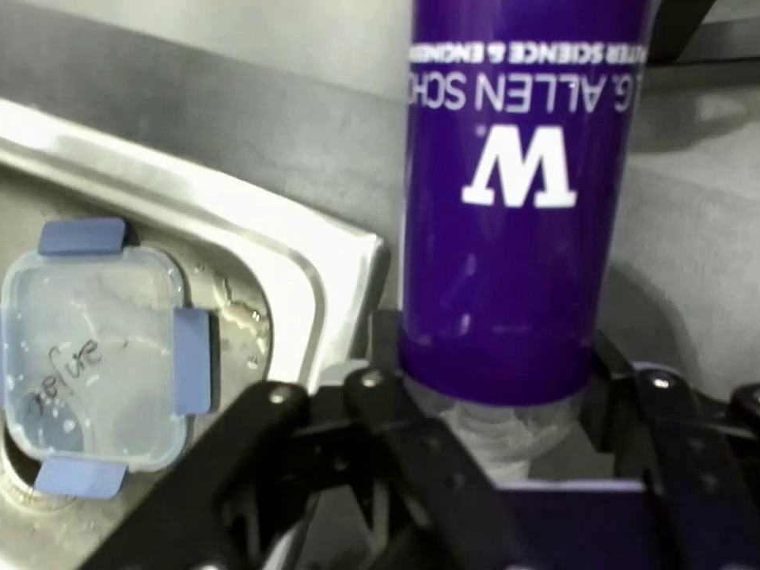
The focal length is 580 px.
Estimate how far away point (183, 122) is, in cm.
30.4
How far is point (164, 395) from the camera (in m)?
0.443
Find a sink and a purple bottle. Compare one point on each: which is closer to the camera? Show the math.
Sink: at (340, 270), depth ≈ 27.4 cm
Purple bottle: at (515, 260), depth ≈ 12.3 cm
Compare the depths: 12.3 < 27.4
Closer to the camera: purple bottle
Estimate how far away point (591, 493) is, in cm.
9.4
